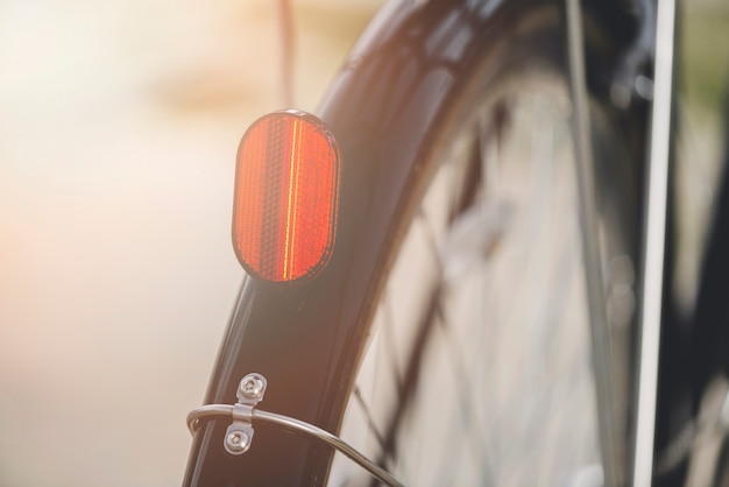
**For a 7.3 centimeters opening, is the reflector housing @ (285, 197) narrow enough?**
yes

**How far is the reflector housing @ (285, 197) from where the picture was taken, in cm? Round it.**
61 centimeters

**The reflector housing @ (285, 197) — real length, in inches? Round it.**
3 inches

